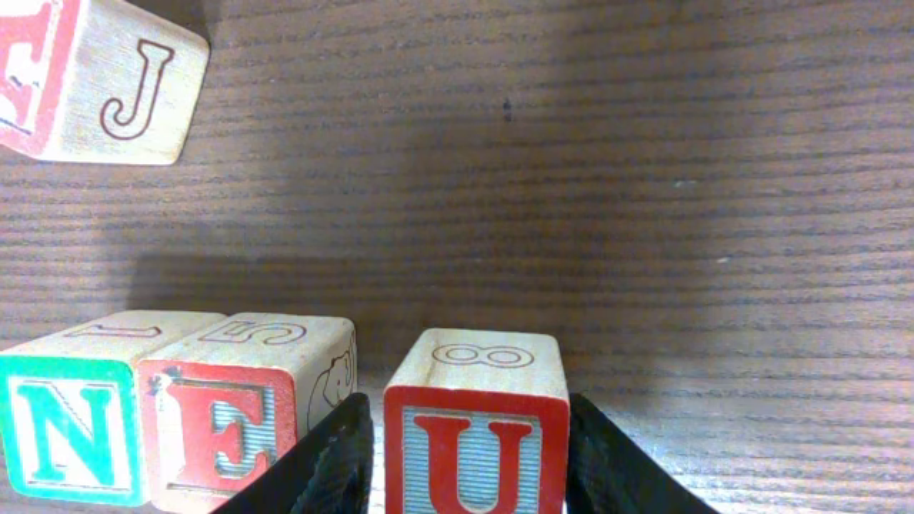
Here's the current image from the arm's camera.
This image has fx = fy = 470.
Say the move that gets the fingers lined up with the patterned cube @ x=67, y=391. (in mm)
Answer:
left by 71 millimetres / up by 13 millimetres
From where this photo was taken, how far away is the patterned cube @ x=67, y=391 (mm)?
Answer:
84 millimetres
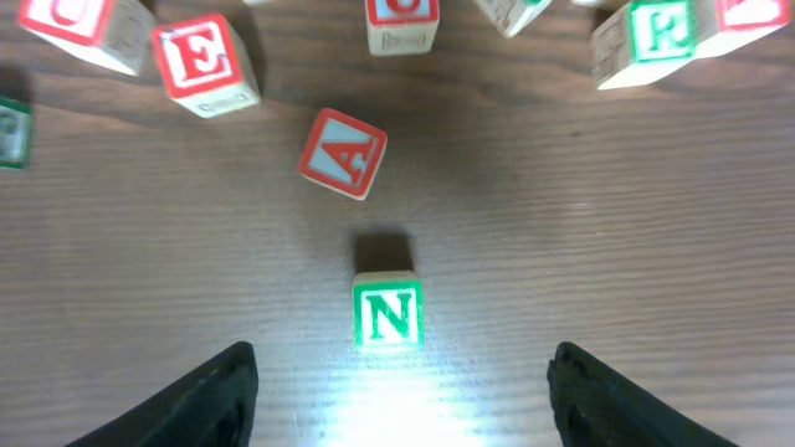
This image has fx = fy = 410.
Say the move that gets the fingers lined up with the green-lettered cube @ x=15, y=111. (in mm)
Answer:
left by 170 millimetres / up by 39 millimetres
From where this photo was taken, how far away is the patterned cube @ x=388, y=291 (mm)?
Answer:
169 millimetres
